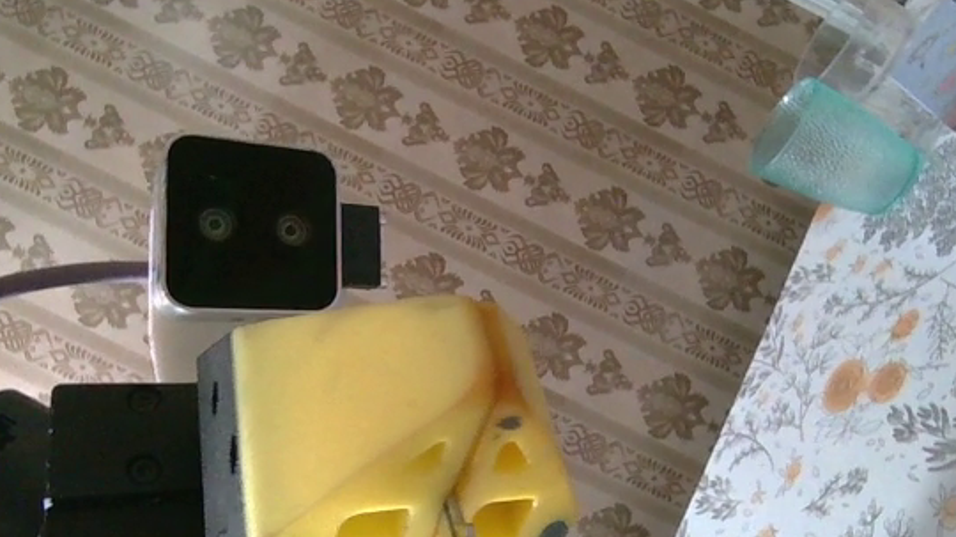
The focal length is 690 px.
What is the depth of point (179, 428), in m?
0.140
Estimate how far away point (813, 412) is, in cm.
48.1
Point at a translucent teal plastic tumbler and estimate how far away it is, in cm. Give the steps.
Position in the image: (822, 147)
Endpoints: (771, 118), (901, 196)
Apparent size = √((901 − 771)² + (196 − 118)²) = 152 px
Physical size ≈ 11.2 cm
Distance from the camera = focal length × physical size / apparent size = 690 × 11.2 / 152 = 50.8 cm
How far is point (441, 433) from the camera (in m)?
0.083
